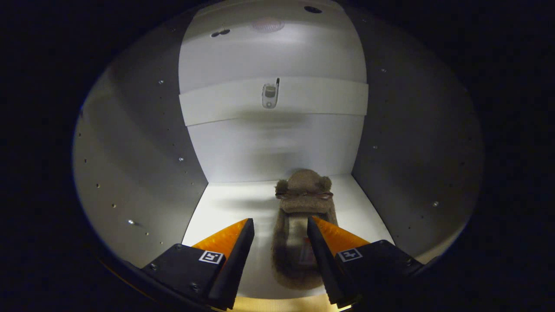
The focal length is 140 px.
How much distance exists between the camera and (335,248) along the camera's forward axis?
0.076 m

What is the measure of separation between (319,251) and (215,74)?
0.283m

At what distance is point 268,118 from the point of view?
221mm

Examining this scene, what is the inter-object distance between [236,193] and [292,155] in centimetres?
14.1

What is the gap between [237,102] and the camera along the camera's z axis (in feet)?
0.658

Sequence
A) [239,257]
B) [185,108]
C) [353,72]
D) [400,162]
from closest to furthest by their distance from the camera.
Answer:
1. [239,257]
2. [400,162]
3. [353,72]
4. [185,108]

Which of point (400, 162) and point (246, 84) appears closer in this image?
point (400, 162)

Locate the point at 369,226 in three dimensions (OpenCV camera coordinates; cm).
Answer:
(14.4, 12.1, 17.6)

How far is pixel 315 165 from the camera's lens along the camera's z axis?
0.934ft

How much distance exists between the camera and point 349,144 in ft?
0.839

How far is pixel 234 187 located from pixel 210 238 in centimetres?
20.0

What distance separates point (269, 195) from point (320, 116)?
0.187 m

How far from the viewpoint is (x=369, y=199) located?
8.96 inches

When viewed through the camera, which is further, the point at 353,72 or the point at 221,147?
the point at 221,147

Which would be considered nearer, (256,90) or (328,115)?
(256,90)

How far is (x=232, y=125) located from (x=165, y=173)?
0.472ft

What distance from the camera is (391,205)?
0.160m

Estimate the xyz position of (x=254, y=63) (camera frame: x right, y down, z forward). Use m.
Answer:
(-0.040, -0.171, 0.163)

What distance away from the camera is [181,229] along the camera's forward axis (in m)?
0.167

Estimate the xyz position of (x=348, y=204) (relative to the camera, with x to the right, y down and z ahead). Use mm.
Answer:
(124, 89, 227)

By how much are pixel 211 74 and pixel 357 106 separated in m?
0.255

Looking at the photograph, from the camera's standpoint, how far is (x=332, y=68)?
16.8 cm

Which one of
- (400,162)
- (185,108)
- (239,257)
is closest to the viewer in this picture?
(239,257)
